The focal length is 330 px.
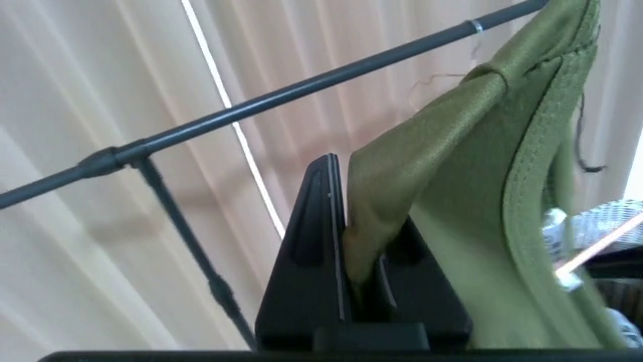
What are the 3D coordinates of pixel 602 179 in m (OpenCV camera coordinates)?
(0.947, -0.006, 1.050)

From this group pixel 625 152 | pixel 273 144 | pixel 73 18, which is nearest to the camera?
pixel 73 18

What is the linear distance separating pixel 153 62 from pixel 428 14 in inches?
23.24

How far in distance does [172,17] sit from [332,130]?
0.40m

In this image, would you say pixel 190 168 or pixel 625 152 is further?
pixel 625 152

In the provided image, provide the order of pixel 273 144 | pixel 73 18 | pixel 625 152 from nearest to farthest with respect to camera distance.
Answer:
pixel 73 18 < pixel 273 144 < pixel 625 152

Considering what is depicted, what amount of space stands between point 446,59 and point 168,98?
0.64m

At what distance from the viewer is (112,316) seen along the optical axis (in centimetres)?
90.7

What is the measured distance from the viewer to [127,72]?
638 mm

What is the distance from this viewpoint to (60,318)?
87.7cm

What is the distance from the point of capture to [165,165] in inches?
28.80

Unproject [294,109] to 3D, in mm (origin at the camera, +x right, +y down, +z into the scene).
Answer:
(-44, -165, 749)

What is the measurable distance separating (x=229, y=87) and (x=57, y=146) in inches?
14.86

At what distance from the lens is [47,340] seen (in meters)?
0.89

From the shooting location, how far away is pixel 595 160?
3.308 ft

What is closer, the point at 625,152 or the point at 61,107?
the point at 61,107

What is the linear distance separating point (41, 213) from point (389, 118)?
839mm

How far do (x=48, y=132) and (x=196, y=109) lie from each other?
0.975 ft

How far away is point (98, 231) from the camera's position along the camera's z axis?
0.78m

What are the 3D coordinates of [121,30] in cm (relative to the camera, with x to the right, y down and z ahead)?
(-35.6, -27.9, 60.4)

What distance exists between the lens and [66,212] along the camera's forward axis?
74.9 centimetres

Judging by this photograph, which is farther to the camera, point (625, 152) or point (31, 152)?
point (625, 152)

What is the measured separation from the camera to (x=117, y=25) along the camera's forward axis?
59.9cm
